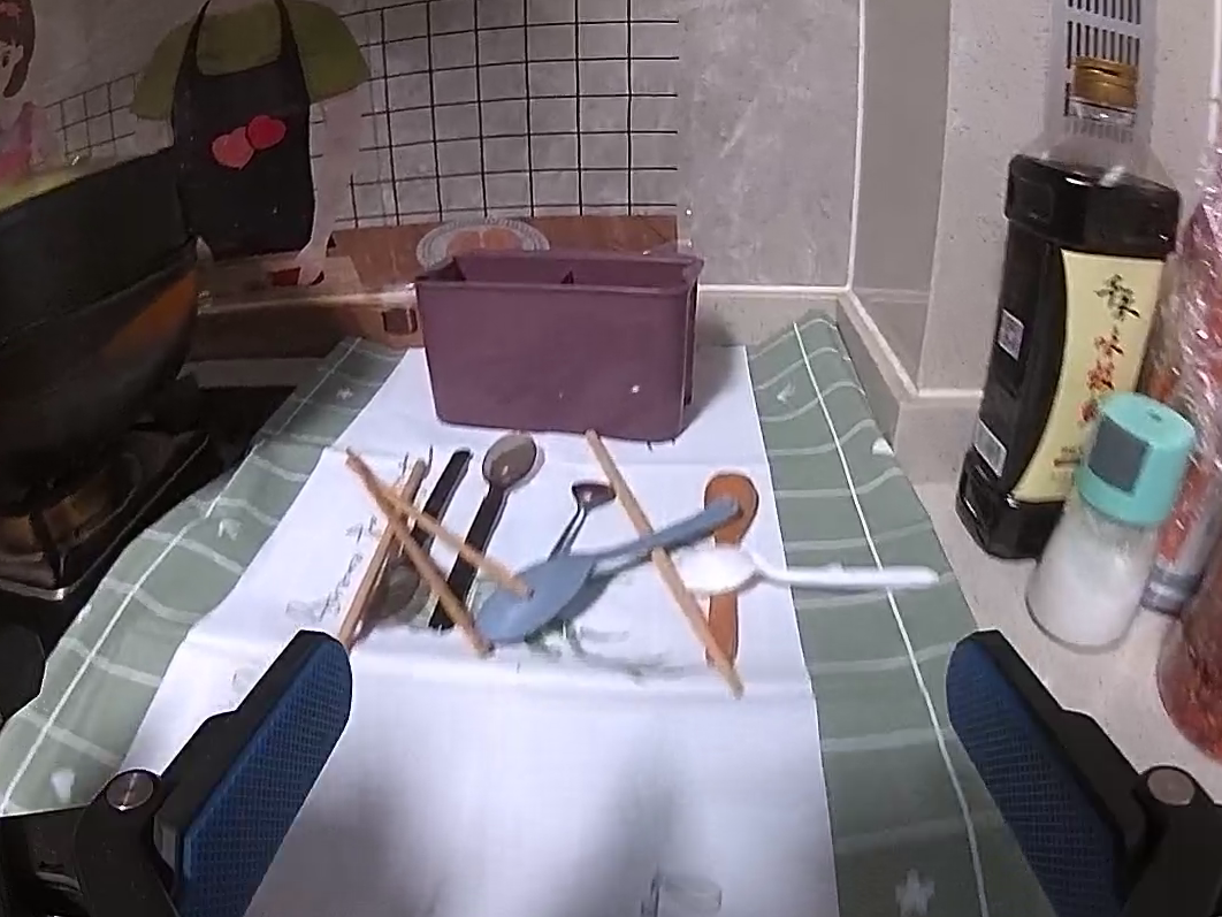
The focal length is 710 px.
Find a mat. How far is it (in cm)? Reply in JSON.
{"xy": [539, 857], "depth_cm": 21.6}
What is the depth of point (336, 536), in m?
0.386
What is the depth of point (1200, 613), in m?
0.244
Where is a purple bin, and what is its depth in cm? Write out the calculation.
Pixel: (562, 351)
Opposite edges: (420, 331), (695, 348)
Apparent size = √((695 - 420)² + (348 - 331)²) = 276 px
Real size ≈ 18.9 cm
Distance from the camera = focal length × real size / apparent size = 710 × 18.9 / 276 = 48.6 cm
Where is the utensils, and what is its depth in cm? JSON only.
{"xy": [545, 591], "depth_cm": 32.6}
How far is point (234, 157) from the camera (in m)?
0.542
